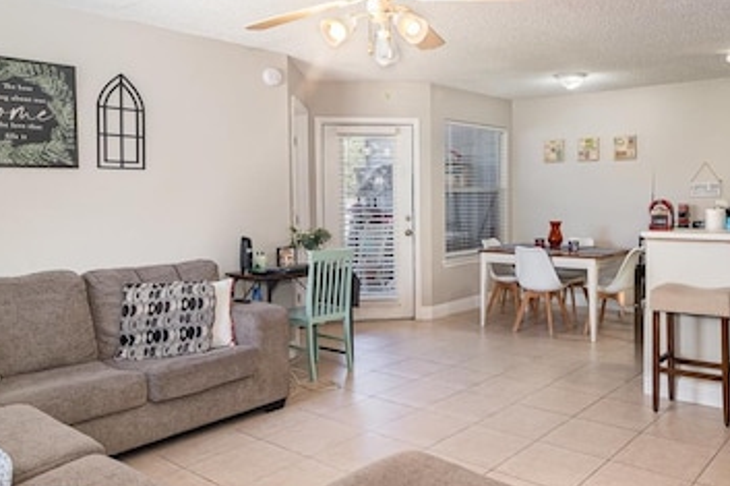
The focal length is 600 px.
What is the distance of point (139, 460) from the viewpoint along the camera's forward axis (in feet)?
11.1

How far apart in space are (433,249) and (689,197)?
2782 mm

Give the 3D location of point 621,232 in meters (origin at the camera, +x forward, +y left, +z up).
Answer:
(6.48, -2.94, 0.11)

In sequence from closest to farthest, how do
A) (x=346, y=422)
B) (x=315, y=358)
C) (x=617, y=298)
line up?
(x=346, y=422) < (x=315, y=358) < (x=617, y=298)

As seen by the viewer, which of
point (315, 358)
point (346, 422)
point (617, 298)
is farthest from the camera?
point (617, 298)

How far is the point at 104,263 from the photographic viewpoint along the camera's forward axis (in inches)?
168

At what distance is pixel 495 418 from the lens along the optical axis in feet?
11.8

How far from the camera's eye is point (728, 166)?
5555mm

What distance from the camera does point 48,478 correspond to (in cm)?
212

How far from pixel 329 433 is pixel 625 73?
4.32 meters

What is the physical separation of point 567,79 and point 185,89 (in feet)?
11.4

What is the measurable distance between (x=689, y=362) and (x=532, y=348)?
1708 millimetres

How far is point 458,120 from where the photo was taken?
6.63 metres

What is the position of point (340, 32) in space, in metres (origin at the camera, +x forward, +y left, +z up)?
(2.85, 0.10, 1.00)

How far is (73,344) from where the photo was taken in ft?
11.7

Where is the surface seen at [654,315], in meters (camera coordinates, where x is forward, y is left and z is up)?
(3.58, -1.84, -0.46)

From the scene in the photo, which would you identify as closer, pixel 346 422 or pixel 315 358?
pixel 346 422

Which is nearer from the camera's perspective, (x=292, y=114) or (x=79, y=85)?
(x=79, y=85)

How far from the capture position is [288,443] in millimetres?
3448

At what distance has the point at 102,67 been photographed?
4195mm

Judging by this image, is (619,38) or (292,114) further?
(292,114)

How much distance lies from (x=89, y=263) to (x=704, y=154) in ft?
18.2

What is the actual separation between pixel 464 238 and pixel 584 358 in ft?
8.28
